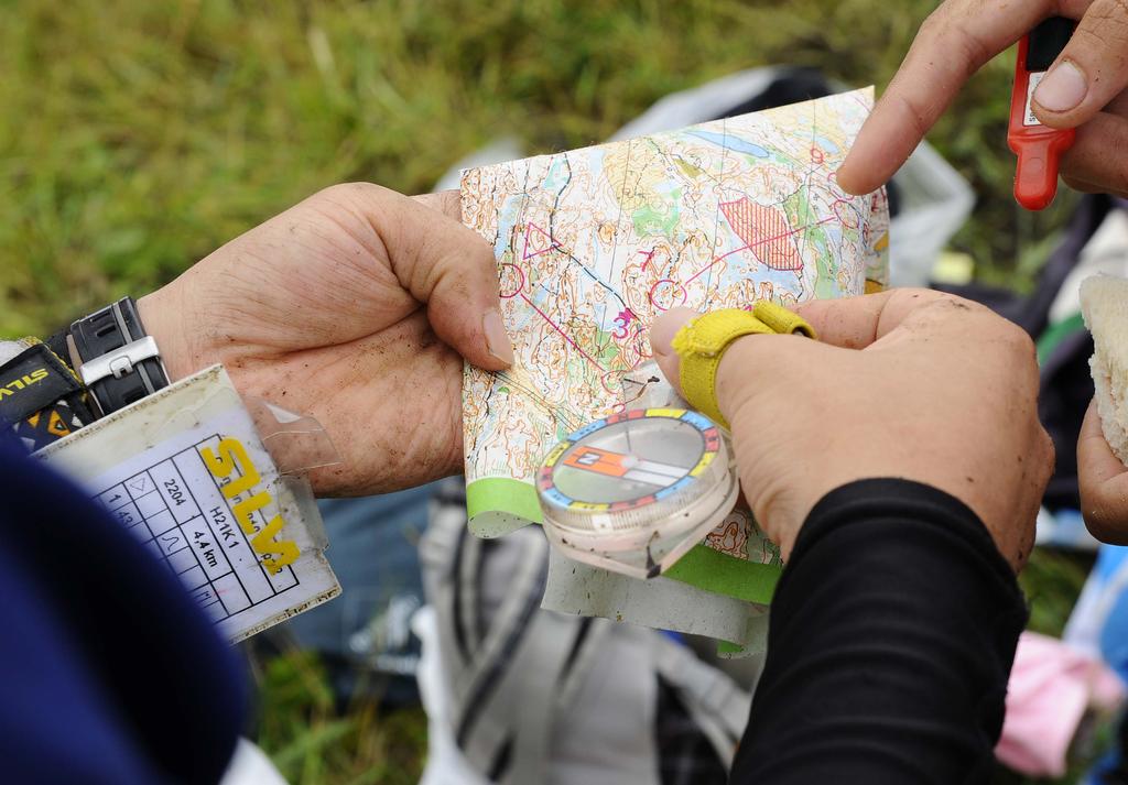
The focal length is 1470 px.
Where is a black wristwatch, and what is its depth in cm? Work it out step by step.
Position in the image: (115, 357)
Edges: (99, 311), (132, 402)
Span in pixels = √((132 − 99)² + (402 − 311)²) = 97 px
True span ≈ 3.0 cm
Depth = focal length × true span / span in pixels = 1470 × 3.0 / 97 = 45.5 cm
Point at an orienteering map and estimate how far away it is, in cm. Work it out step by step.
Position in the image: (648, 268)
Edges: (465, 416), (871, 98)
Span in pixels = √((871 − 465)² + (416 − 98)²) = 516 px
True span ≈ 16.4 cm
Depth = focal length × true span / span in pixels = 1470 × 16.4 / 516 = 46.7 cm
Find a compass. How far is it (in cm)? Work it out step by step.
Position in the image: (637, 489)
Edges: (544, 520), (731, 459)
Span in pixels = √((731 − 544)² + (520 − 459)²) = 197 px
True span ≈ 5.2 cm
Depth = focal length × true span / span in pixels = 1470 × 5.2 / 197 = 38.8 cm
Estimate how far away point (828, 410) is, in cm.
37.0
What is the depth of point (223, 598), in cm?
42.9
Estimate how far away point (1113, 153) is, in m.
0.473
